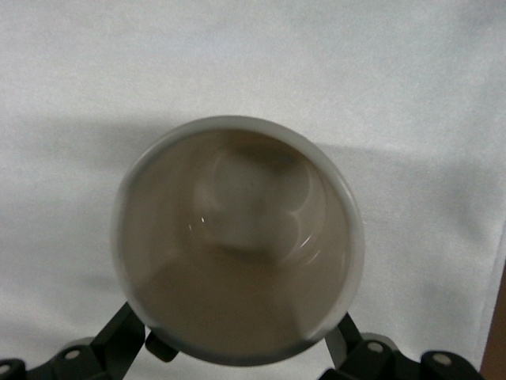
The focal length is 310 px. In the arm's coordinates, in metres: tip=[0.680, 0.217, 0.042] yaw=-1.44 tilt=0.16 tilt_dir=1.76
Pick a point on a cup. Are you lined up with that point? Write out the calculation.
Cup: at (238, 237)
Going straight down, the gripper lands at: (234, 302)
Gap right in the image ≈ -0.001 m
Gap up in the image ≈ 0.029 m
Image right, in the arm's axes = (cos(yaw), sin(yaw)) = (cos(-1.44), sin(-1.44)) = (0.130, -0.991)
Image up, in the arm's axes = (-sin(yaw), cos(yaw)) = (0.991, 0.130)
Move = gap right × image right + gap up × image up = -0.001 × (0.130, -0.991) + 0.029 × (0.991, 0.130) = (0.029, 0.005) m
Target = tip + move = (0.680, 0.217) + (0.029, 0.005) = (0.709, 0.222) m
Distance to move = √(0.029² + 0.005²) = 0.029 m
Lined up (within 0.02 m)? 0.029 ≥ 0.02, so no
